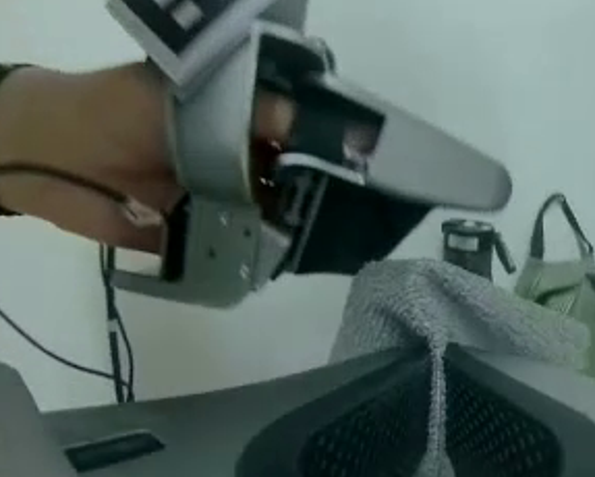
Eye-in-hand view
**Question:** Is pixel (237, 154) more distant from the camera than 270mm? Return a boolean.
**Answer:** False

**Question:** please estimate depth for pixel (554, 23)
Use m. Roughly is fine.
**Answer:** 0.38m

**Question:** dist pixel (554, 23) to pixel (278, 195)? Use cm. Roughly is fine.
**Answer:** 65cm

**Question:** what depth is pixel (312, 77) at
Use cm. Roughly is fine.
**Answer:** 12cm

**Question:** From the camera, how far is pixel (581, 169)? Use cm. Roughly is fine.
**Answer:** 44cm

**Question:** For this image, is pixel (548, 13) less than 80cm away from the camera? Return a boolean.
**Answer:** True

